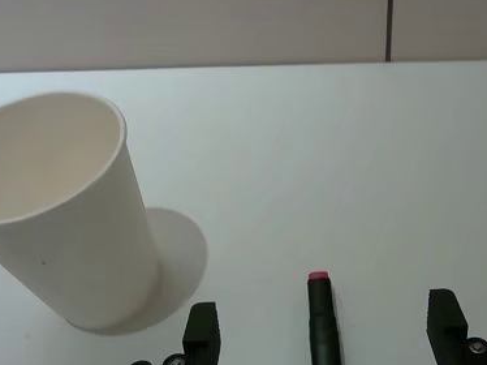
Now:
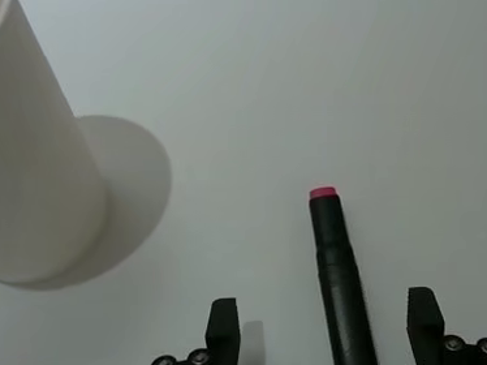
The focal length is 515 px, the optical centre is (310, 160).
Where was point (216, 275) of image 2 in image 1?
[234, 333]
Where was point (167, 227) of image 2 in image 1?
[201, 294]
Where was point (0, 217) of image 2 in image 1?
[92, 275]
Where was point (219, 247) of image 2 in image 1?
[238, 311]
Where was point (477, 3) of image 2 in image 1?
[454, 132]
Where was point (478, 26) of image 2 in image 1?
[453, 151]
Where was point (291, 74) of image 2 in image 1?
[304, 182]
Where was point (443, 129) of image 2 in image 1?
[417, 231]
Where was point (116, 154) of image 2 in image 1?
[168, 236]
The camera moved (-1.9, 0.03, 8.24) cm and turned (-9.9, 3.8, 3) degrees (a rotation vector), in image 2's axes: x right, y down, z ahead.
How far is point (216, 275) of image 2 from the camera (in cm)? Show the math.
Match in image 1: (234, 333)
Lens distortion: small
Without the rotation = (234, 333) rotated by (9.9, -3.8, -3) degrees = (209, 244)
Shift in y = 244 - 275 = -31 px
Pixels from centre = 244 - 160 = 84 px
Depth = (focal length * move down - pixels from centre * move ahead) / shift = (515 * 0.03 - 84 * 8.24) / (-31) = (15.45 - 692.16) / (-31) = -676.71 / (-31) = 21.8 cm
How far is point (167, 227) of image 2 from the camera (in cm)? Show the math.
Match in image 1: (201, 294)
Lens distortion: small
Without the rotation = (201, 294) rotated by (9.9, -3.8, -3) degrees = (173, 210)
Shift in y = 210 - 227 = -17 px
Pixels from centre = 210 - 160 = 50 px
Depth = (focal length * move down - pixels from centre * move ahead) / shift = (515 * 0.03 - 50 * 8.24) / (-17) = (15.45 - 412) / (-17) = -396.55 / (-17) = 23.3 cm
